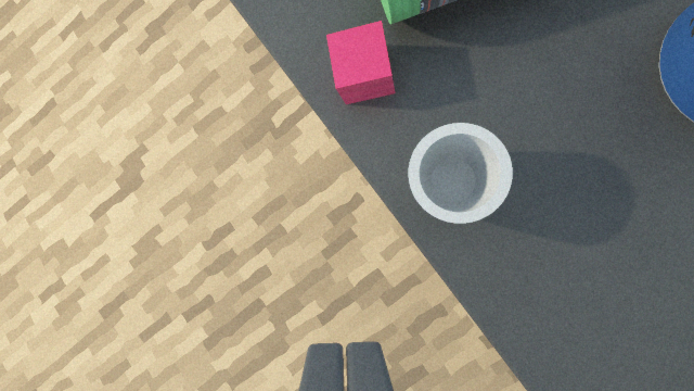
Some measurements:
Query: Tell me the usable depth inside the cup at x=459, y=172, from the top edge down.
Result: roughly 35 millimetres
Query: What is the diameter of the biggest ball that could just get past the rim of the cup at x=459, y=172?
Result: roughly 35 millimetres
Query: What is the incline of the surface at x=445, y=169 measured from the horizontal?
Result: roughly 0 degrees
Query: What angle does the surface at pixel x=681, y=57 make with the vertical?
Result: roughly 0 degrees
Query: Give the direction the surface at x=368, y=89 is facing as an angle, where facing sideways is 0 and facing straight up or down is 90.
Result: roughly 0 degrees
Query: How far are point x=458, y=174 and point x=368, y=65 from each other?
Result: roughly 74 millimetres
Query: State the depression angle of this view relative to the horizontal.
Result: roughly 79 degrees
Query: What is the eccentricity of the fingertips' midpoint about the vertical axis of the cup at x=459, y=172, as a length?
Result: roughly 66 millimetres
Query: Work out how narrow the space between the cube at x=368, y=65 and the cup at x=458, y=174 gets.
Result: roughly 37 millimetres
